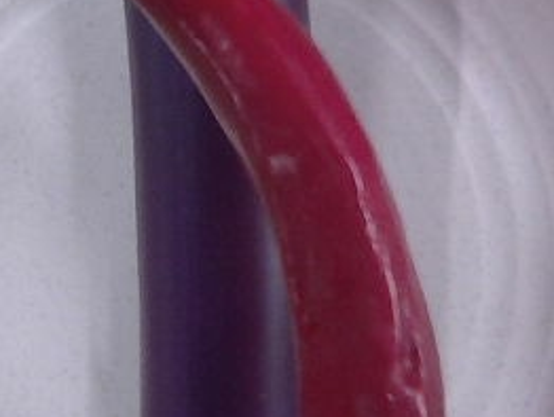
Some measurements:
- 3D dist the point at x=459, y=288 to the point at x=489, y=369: 2.0 centimetres
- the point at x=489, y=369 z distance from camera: 23.4 centimetres
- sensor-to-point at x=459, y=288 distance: 23.7 centimetres
